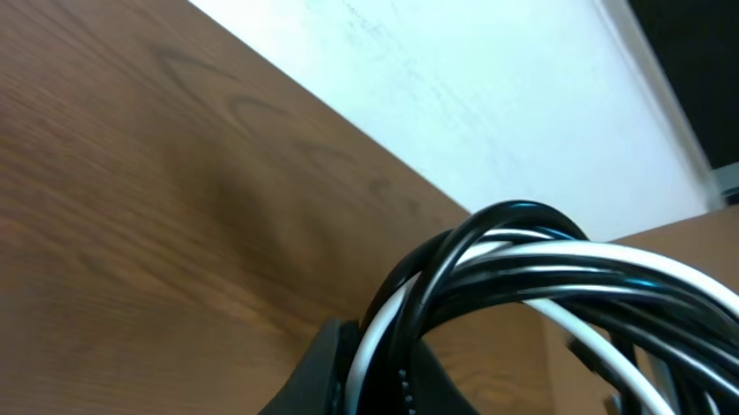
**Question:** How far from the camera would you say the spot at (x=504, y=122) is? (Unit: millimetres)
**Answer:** Around 585 mm.

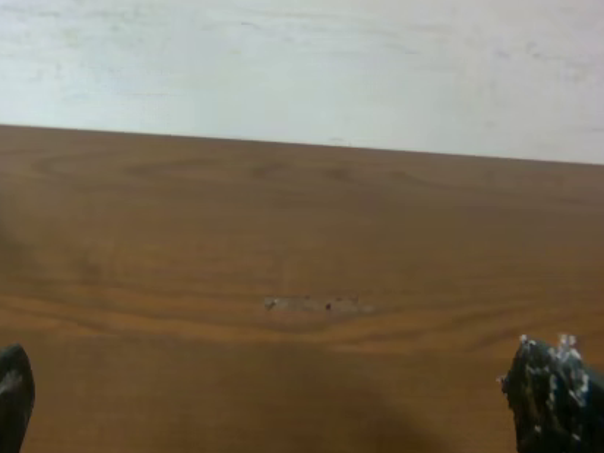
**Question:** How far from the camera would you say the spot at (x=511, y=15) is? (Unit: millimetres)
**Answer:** Around 558 mm.

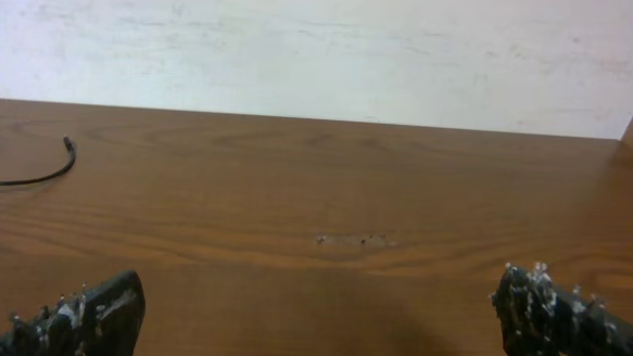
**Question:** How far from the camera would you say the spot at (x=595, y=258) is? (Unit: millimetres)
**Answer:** Around 364 mm.

